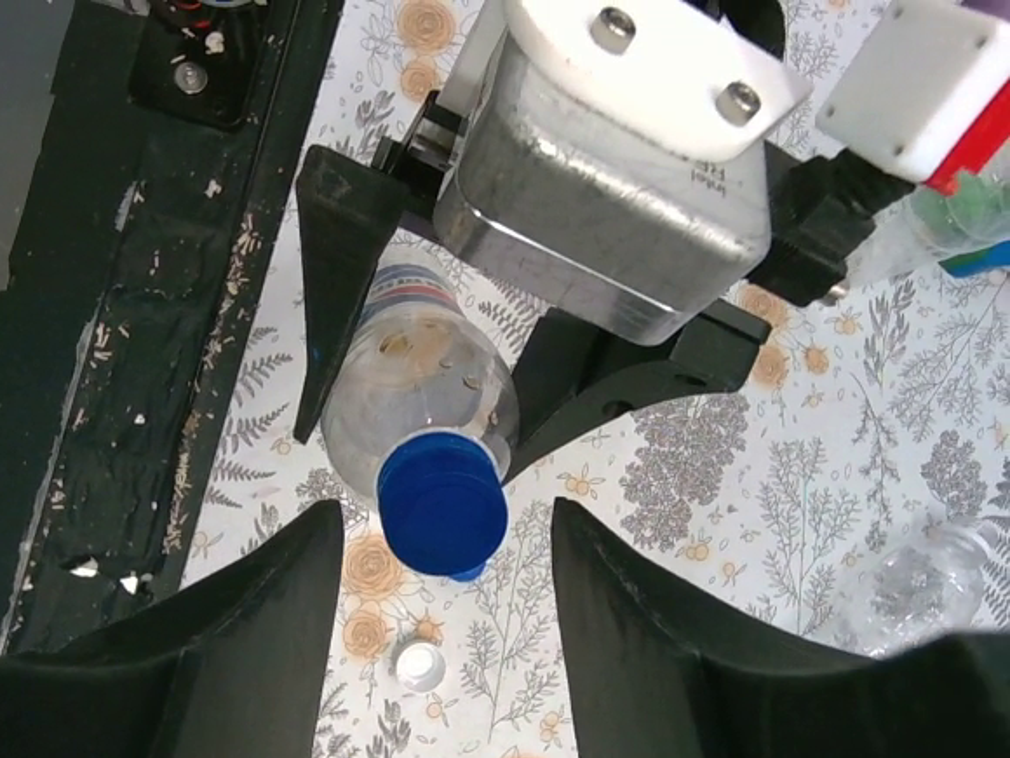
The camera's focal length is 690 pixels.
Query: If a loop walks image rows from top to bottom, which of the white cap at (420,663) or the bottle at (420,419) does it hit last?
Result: the white cap
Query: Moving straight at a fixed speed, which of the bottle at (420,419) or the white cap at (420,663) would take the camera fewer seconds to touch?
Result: the bottle
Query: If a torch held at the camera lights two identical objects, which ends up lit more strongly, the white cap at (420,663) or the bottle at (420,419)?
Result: the bottle
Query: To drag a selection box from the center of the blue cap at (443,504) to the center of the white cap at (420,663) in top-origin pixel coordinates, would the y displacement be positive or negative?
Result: positive
